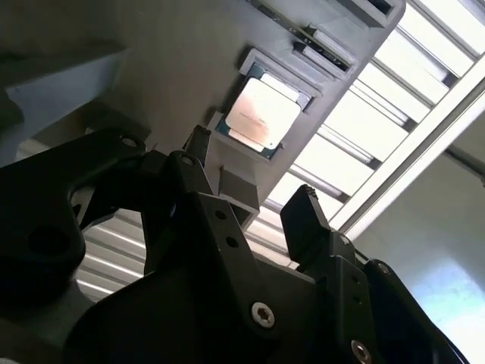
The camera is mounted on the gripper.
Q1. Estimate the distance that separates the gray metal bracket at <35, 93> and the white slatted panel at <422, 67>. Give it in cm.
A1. That's roughly 23.7 centimeters.

